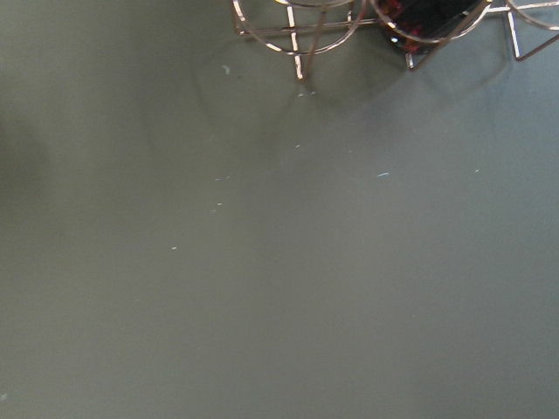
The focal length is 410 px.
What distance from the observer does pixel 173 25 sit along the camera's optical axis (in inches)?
12.67

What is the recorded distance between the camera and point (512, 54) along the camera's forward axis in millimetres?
338

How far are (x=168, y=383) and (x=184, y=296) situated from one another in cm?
6.8

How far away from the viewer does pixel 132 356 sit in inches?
12.29

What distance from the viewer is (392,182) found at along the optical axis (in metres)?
0.33

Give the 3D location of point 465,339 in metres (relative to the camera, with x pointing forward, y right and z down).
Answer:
(0.330, 0.150, 0.103)

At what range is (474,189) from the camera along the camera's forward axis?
1.092ft

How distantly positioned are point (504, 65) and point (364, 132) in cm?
13.2

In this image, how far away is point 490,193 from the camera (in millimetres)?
333

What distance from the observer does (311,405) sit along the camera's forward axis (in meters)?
0.32

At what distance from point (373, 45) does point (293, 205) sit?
14.6cm

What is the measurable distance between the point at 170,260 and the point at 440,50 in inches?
10.91

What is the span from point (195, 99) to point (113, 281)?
0.16 metres

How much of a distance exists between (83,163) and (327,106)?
0.20 metres

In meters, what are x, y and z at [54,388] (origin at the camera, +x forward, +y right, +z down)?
(0.309, -0.172, 0.135)

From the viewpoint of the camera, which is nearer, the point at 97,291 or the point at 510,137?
the point at 97,291

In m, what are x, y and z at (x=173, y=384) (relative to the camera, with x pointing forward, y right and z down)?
(0.313, -0.082, 0.133)

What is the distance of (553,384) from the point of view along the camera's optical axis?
0.33m

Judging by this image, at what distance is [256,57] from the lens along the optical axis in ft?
1.07
